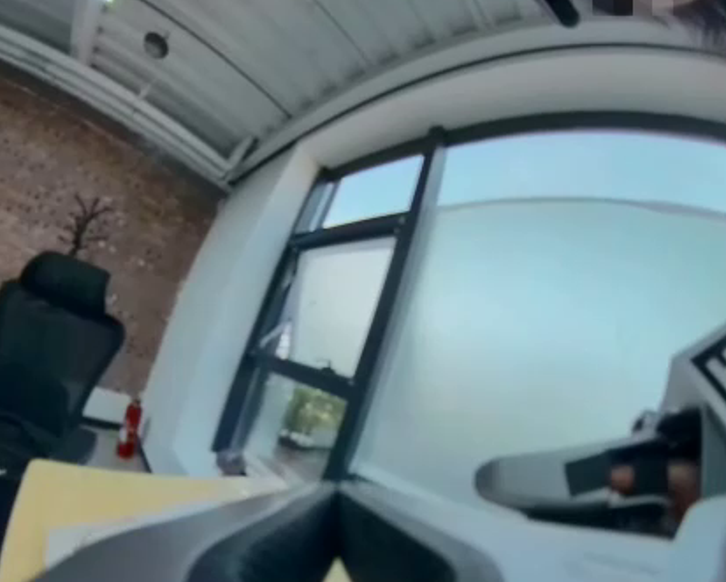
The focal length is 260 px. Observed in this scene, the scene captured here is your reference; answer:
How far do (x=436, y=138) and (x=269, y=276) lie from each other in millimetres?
1313

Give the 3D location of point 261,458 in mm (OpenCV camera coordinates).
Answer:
(-639, 1037, 1364)

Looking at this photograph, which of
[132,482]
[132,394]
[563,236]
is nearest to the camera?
[132,482]

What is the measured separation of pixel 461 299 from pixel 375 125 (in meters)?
1.281

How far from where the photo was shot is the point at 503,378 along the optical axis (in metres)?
0.835

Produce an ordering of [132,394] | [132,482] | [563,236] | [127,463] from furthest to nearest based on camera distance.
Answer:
[132,394], [127,463], [563,236], [132,482]

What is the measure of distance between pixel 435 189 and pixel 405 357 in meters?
0.883

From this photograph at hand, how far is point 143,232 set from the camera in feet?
6.248

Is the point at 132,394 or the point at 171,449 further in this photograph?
the point at 132,394

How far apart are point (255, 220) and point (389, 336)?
1215 millimetres

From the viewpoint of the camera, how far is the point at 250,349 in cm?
151.9

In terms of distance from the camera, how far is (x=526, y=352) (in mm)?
837

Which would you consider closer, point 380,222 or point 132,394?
point 380,222

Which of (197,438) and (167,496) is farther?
(197,438)

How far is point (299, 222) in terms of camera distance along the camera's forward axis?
1.876 metres

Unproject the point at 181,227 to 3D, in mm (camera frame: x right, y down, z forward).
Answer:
(-1657, -669, 2195)

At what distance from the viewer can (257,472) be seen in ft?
3.966

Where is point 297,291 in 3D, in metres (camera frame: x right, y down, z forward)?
(-0.431, -0.008, 1.747)

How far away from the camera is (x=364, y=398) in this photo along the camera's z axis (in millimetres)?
934

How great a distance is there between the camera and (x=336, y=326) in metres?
1.406

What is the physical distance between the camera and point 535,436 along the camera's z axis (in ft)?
2.266

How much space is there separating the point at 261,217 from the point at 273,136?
0.950m

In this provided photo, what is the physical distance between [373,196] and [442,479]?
1.619m
